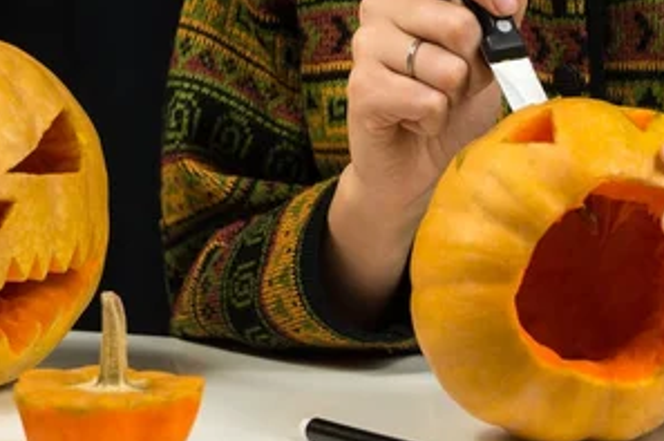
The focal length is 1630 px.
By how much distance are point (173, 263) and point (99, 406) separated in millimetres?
620

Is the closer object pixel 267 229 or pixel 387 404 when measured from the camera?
pixel 387 404

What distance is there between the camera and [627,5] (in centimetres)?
131

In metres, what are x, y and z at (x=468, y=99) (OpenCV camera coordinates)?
(0.10, -0.08, 1.14)

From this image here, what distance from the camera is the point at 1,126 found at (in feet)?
3.62

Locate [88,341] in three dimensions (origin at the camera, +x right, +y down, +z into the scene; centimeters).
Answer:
(-20, 10, 133)

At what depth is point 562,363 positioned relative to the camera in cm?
90

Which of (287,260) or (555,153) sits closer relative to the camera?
(555,153)

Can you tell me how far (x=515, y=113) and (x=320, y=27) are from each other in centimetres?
47

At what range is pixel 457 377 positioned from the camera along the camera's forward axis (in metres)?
0.91

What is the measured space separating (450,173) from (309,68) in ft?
1.61

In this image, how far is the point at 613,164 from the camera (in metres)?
0.88

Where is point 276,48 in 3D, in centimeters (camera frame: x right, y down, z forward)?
(-5, -15, 145)

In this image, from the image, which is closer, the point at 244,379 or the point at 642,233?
the point at 642,233

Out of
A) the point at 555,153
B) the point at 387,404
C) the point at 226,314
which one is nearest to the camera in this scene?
the point at 555,153

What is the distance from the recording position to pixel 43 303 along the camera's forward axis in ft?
3.74

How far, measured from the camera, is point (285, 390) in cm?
112

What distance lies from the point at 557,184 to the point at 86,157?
41 centimetres

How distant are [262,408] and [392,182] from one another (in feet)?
0.66

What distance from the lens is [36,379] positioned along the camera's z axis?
0.91 m

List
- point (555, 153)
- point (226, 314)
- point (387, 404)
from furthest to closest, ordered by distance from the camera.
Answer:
point (226, 314) → point (387, 404) → point (555, 153)

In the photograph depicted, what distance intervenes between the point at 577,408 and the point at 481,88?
0.87 feet

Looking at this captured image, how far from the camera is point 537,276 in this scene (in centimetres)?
100
